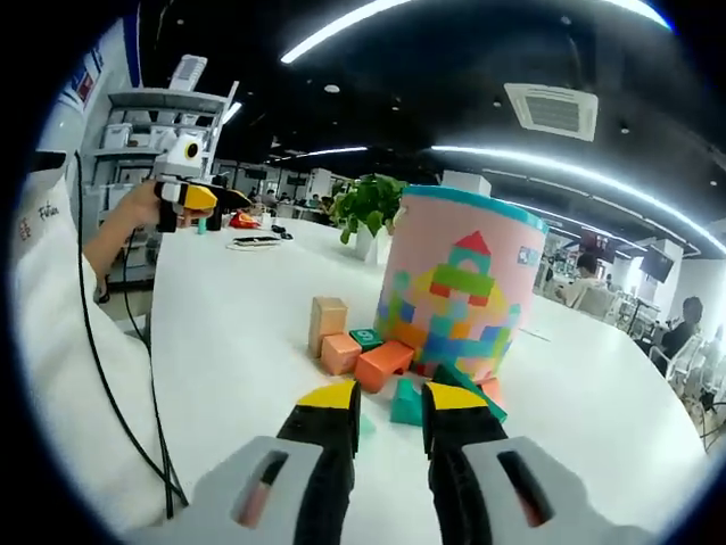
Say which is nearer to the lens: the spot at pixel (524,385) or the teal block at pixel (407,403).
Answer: Pretty sure it's the teal block at pixel (407,403).
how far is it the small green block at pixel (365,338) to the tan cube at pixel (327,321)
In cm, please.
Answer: 4.6 centimeters
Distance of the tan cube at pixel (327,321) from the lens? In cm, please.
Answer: Maybe 23.7 centimeters.
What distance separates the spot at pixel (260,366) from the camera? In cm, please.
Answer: Around 21.0 centimeters.
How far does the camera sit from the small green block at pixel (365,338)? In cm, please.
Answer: 24.9 centimeters from the camera.
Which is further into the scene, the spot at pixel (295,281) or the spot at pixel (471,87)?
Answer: The spot at pixel (471,87) is the farther one.
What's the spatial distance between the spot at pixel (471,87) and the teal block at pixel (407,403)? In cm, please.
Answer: approx 308.2 centimeters
